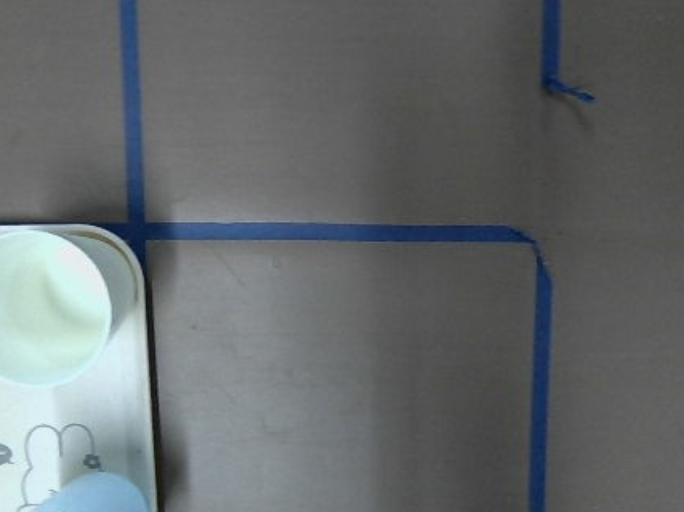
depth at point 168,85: 42.6cm
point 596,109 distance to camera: 43.0cm
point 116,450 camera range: 45.0cm
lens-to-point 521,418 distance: 45.0cm
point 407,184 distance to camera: 43.4cm
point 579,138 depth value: 43.1cm
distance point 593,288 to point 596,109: 10.4cm
